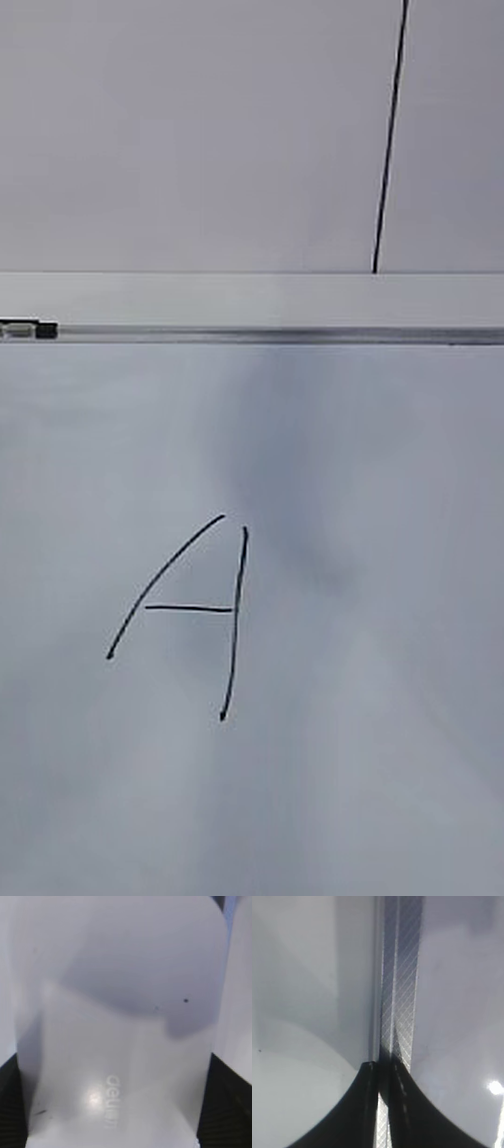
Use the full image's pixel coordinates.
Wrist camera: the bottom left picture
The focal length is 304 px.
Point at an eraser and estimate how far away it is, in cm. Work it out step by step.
Position in the image: (119, 1020)
Edge pixels: (16, 1021), (215, 1021)
Span in pixels = 215 - 16 = 199 px
Real span ≈ 5.9 cm
Depth = focal length * real span / span in pixels = 304 * 5.9 / 199 = 9.0 cm
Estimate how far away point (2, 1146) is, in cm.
8.2
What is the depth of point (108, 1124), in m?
0.10
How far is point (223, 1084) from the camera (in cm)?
8.8
